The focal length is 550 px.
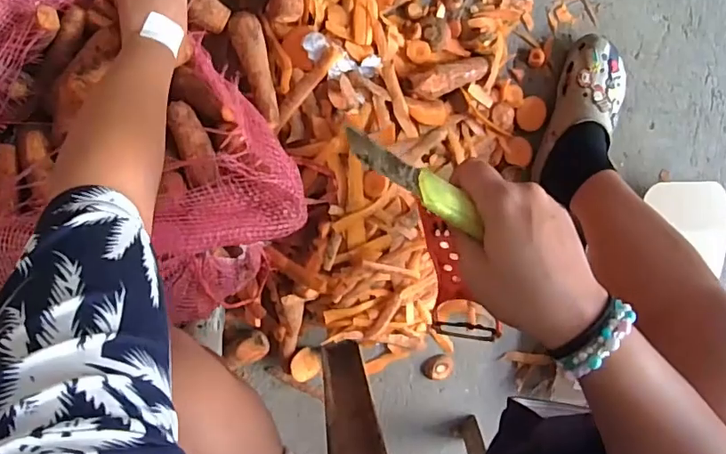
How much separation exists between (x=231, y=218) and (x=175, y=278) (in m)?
0.110

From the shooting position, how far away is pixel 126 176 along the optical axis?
308 mm

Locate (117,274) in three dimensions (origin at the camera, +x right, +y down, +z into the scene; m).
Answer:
(-0.114, 0.025, 0.240)

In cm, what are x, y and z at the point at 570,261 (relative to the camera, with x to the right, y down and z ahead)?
(11.6, 2.3, 29.0)

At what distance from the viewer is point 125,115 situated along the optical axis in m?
0.331

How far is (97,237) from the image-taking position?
25.0 centimetres

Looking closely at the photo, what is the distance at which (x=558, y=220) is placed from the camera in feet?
0.987

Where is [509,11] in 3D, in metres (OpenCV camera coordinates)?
(0.197, -0.264, 0.646)

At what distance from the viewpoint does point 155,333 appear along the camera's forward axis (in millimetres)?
238

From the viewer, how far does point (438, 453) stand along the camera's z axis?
0.835 meters

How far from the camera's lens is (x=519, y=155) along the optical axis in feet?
2.264

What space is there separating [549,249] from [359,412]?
0.403 m

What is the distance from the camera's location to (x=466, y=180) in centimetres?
31.8

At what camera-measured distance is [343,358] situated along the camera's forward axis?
0.715m
